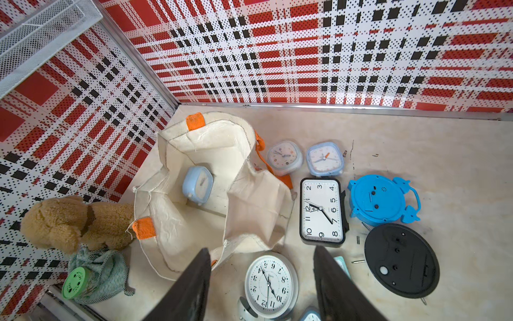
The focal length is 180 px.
The cream canvas bag located at (241, 221) appears at a camera distance of 31.7 centimeters.
Aligning the TCP with the cream canvas bag located at (241, 221) requires a shift to the left.
The approach-axis offset between the TCP and the light blue alarm clock located at (196, 186) is 35.6 centimeters.
In the left-right direction, the light blue alarm clock located at (196, 186) is displaced from the claw by 17.7 centimeters left.
